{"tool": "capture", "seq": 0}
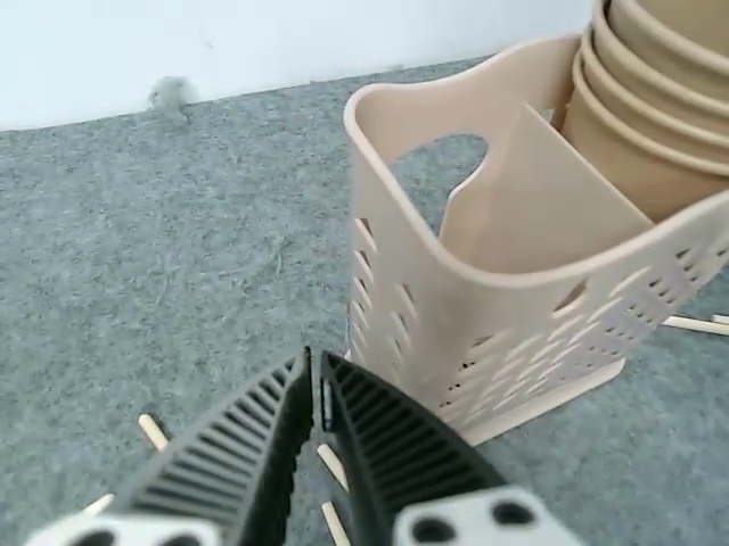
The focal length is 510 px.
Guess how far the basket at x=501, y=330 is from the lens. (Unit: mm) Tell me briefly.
130 millimetres from the camera.
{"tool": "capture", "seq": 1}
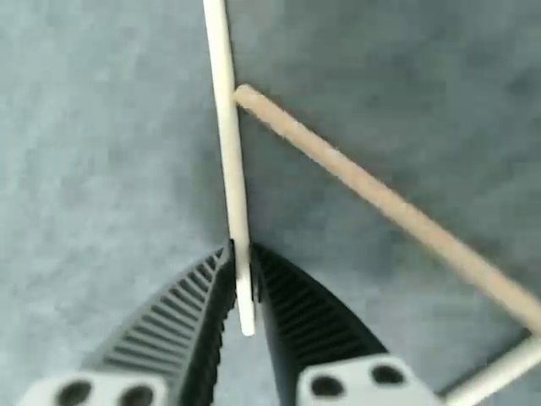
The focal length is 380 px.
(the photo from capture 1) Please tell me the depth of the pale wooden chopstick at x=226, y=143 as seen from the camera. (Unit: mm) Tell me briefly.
About 119 millimetres from the camera.
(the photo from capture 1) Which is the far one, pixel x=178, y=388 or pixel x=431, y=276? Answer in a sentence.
Pixel x=431, y=276 sits farther back.
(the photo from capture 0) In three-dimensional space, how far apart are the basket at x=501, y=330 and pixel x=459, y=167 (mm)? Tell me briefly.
About 226 millimetres.
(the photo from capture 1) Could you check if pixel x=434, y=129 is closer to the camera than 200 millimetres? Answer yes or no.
Yes
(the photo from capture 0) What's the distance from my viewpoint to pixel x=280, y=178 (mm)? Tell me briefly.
Estimated at 335 millimetres.
